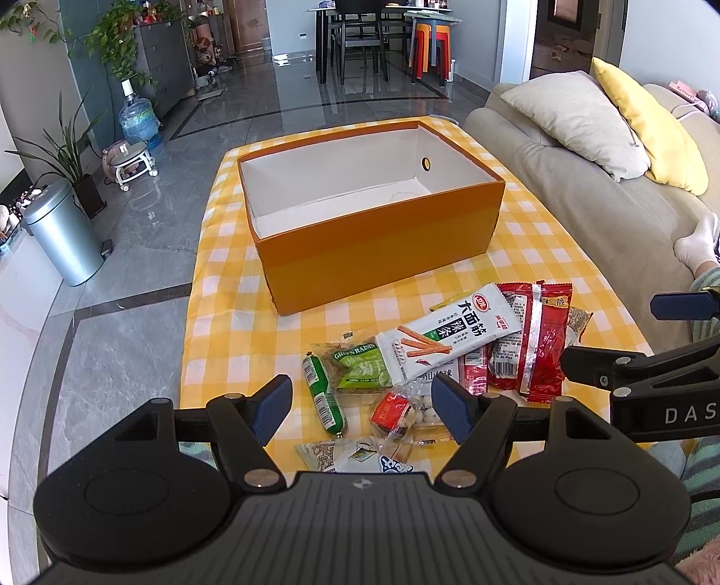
Q1. How far is pixel [263, 20] from where the picture was taken? Tell me briefly.
A1. Close to 3.77 m.

Q2. Looking at this photo, what's the depth of pixel [94, 359]? Tell me briefly.
A2. The camera is 0.80 m from pixel [94, 359].

Q3. How far does the camera sit from pixel [485, 73]? Tell me briefly.
A3. Roughly 2.02 m from the viewpoint.

Q4. Not the pixel distance, the real one: how far is pixel [94, 359] from pixel [478, 45]? Tell me briefly.
A4. ~3.00 m

Q5. Distance from pixel [263, 20] to pixel [430, 58]? Tell me briefly.
A5. It's about 3.59 m.

Q6. Estimate depth: pixel [478, 45]. Tell me briefly.
A6. 1.93 m from the camera.

Q7. Determine whether pixel [430, 58] is positioned at a distance of less than 5 m from the camera.
A7. Yep

Q8. Relative to the camera, is pixel [421, 468] nearer than pixel [232, 60]?
A8. Yep

